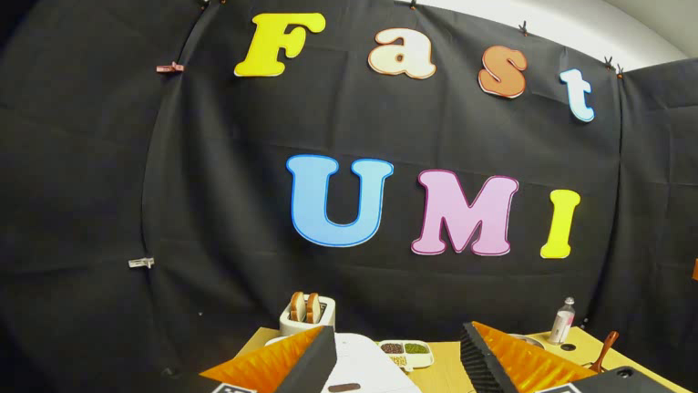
Camera-to-point at [532, 319] range? Answer in millimeters. Format: JSON
=> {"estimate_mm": 849}
What is the distance between the point at [272, 225] and the point at [532, 319], measured point to point? Answer in millimeters. Format: JSON
=> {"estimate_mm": 1016}
How far away does the point at [255, 373] sit from the point where this was shot? Answer in millimeters. Format: JSON
=> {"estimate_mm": 91}
Say the depth of the point at [572, 201]. Answer in millimeters. Format: JSON
=> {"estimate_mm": 846}
